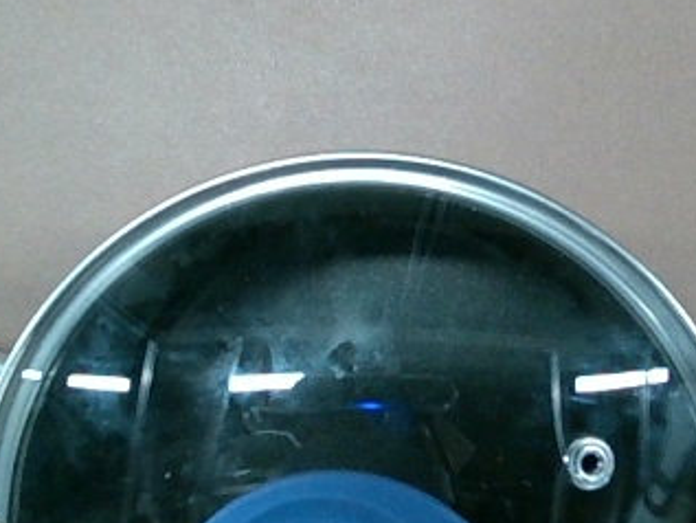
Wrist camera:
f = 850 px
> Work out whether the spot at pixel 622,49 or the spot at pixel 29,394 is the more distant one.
spot at pixel 622,49
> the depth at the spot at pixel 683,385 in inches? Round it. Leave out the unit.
7
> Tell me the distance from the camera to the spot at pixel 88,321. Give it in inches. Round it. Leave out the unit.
7
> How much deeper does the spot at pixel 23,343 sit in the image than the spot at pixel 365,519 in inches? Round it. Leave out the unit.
2
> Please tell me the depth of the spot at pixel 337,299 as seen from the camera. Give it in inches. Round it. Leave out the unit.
7
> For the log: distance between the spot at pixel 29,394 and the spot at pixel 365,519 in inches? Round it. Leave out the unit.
4
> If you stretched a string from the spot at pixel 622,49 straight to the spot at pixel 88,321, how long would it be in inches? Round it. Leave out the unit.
7
